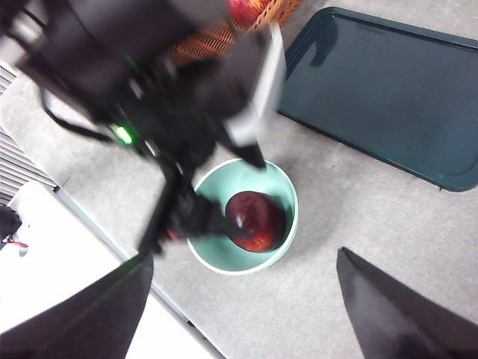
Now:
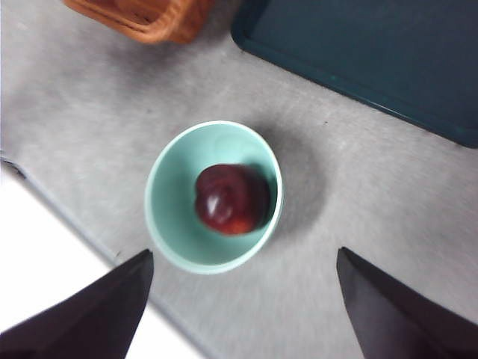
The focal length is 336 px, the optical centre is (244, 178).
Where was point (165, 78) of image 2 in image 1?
hidden
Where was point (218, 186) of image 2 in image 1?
[245, 207]
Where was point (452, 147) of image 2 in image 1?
[436, 190]
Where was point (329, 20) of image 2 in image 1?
[339, 90]
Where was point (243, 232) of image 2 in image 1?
[261, 249]
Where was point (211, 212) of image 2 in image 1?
[237, 227]
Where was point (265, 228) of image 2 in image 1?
[280, 247]
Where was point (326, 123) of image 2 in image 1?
[333, 166]
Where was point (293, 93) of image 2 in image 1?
[309, 143]
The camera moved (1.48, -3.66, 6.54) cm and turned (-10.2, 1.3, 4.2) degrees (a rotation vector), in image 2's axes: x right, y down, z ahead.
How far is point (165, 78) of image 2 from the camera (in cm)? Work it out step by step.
Same point in image 1: hidden, so can't triangulate
Depth by eye ~ 37.6 cm
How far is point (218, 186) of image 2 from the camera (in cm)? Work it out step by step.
Same point in image 1: (245, 207)
Lens distortion: small
With the camera's turn undone = (245, 207) rotated by (10.2, -1.3, -4.2) degrees = (237, 147)
Shift in y = 147 - 186 = -39 px
Pixels from centre = 147 - 178 = -31 px
Depth = (focal length * move down - pixels from centre * move ahead) / shift = (336 * (-3.66) - (-31) * 6.54) / (-39) = (-1229.76 - (-202.74)) / (-39) = -1027.02 / (-39) = 26.3 cm
